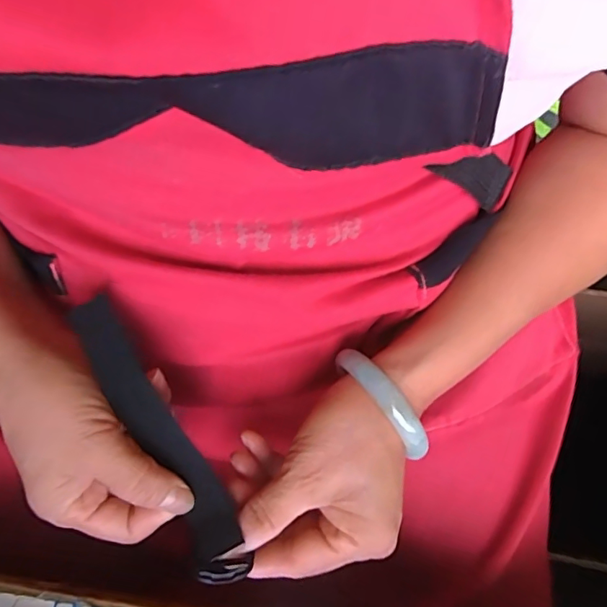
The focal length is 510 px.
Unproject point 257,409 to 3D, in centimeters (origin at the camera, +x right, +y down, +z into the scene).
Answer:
(-3.1, 7.1, 33.5)

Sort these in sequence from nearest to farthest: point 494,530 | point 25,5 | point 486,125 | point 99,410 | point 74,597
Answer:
point 25,5, point 486,125, point 99,410, point 74,597, point 494,530

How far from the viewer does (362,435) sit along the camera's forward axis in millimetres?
247

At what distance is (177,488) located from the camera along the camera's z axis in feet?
0.811

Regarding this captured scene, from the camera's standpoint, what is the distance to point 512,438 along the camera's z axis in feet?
1.137

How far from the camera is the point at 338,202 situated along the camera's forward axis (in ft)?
0.807

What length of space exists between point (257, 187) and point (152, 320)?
9.0cm

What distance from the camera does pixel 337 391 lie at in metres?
0.258

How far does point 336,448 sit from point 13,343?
0.162 metres

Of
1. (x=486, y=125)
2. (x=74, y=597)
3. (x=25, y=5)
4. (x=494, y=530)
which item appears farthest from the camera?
(x=494, y=530)

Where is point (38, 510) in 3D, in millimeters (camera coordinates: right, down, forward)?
(-130, 102, 237)

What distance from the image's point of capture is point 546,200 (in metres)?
0.290

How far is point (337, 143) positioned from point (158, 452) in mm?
172

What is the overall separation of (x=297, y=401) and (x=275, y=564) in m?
0.106

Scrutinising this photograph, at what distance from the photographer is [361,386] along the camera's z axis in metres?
0.257

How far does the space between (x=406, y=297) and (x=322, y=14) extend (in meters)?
0.151

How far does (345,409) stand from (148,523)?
11.9 cm

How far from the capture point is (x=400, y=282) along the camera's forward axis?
0.274 metres

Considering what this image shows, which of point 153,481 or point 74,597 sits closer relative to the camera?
point 153,481

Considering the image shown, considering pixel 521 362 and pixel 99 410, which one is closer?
pixel 99 410

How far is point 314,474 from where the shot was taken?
0.246m

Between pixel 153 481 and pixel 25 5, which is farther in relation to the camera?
pixel 153 481

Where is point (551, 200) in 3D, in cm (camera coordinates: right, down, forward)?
(13.4, -5.5, 29.0)
